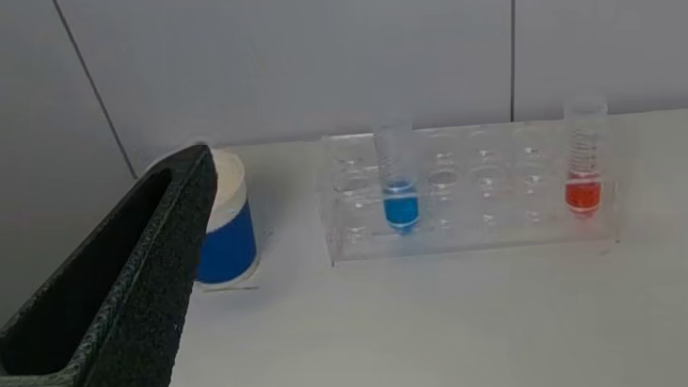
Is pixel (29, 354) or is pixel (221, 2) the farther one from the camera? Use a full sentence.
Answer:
Ranking pixel (29, 354) and pixel (221, 2) by depth, the farther comes out as pixel (221, 2).
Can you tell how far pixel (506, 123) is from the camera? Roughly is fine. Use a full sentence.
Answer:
The depth of pixel (506, 123) is 0.66 meters.
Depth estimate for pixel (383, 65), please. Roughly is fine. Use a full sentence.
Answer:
Relative to the camera, pixel (383, 65) sits at a depth of 0.67 meters.
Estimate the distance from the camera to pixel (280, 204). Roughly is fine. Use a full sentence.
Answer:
The camera's distance to pixel (280, 204) comes out to 0.64 meters.
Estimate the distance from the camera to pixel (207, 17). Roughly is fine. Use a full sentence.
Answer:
The range from the camera to pixel (207, 17) is 0.64 meters.
